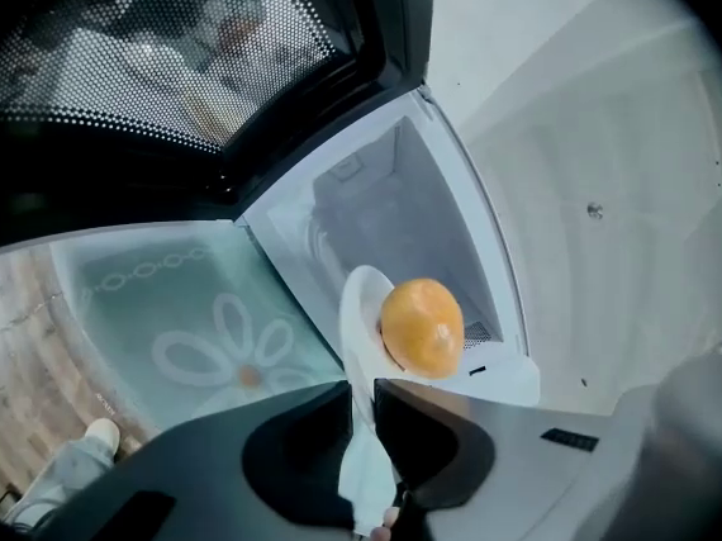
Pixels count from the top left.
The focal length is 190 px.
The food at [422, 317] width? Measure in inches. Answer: Approximately 2.1 inches.
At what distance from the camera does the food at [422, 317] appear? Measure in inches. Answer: Approximately 4.2 inches.
